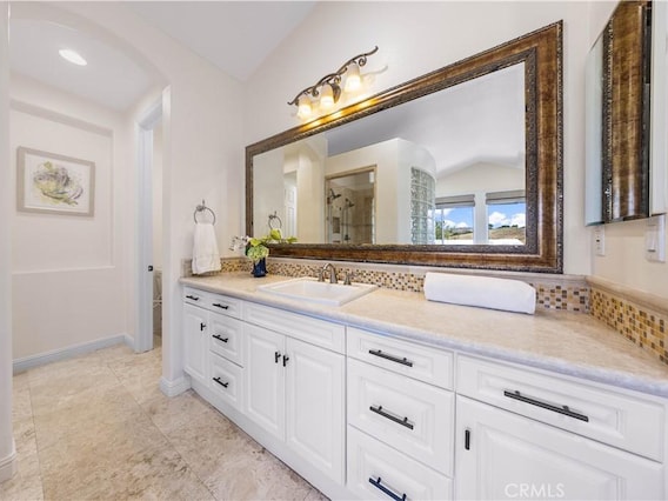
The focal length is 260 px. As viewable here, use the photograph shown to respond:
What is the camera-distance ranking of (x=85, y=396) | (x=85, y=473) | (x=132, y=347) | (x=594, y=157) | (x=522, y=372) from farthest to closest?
(x=132, y=347), (x=85, y=396), (x=85, y=473), (x=594, y=157), (x=522, y=372)

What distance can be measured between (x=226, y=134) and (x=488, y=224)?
2.18 metres

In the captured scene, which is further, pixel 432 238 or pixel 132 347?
pixel 132 347

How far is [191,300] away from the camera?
1.89m

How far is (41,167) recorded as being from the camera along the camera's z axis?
7.66ft

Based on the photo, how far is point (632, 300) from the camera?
0.81 metres

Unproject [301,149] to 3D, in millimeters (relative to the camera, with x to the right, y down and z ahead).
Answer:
(-262, -786, 2040)

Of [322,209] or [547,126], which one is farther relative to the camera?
[322,209]

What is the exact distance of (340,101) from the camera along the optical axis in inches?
70.9

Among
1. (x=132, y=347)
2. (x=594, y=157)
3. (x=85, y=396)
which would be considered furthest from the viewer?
(x=132, y=347)

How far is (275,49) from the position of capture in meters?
2.20

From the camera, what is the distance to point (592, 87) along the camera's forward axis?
1039 millimetres

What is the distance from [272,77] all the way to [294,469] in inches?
109

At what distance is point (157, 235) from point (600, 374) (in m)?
3.86

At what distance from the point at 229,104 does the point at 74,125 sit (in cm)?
168

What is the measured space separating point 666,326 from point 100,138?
4.13 m

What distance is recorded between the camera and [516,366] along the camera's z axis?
768 millimetres

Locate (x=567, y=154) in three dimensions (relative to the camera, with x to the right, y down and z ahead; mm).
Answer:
(960, -398, 1137)

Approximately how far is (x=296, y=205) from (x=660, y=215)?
181 cm

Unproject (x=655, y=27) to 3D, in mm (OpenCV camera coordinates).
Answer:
(862, -601, 751)

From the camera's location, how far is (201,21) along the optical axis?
1877mm

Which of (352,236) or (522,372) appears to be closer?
(522,372)

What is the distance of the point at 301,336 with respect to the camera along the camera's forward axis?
122 centimetres
